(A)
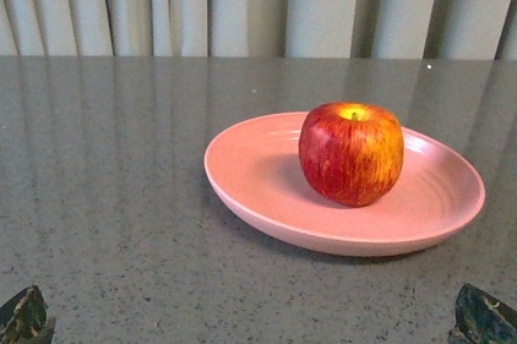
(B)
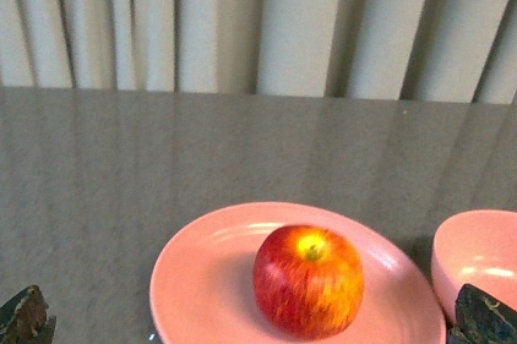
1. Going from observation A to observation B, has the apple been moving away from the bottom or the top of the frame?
the top
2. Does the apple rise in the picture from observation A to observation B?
no
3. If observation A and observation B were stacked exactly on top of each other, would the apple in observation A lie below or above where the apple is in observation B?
above
